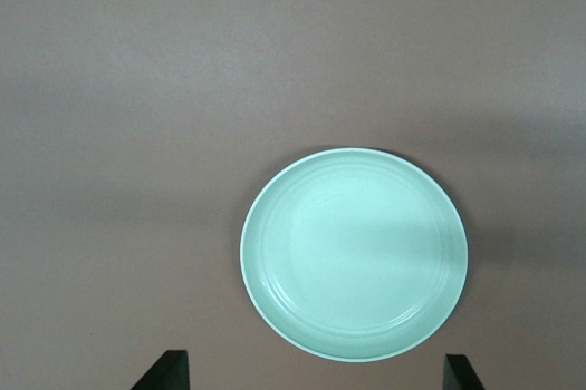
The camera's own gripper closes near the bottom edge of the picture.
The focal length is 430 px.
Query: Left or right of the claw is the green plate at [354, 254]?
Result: Right.
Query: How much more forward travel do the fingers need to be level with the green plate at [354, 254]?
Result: 236 millimeters.
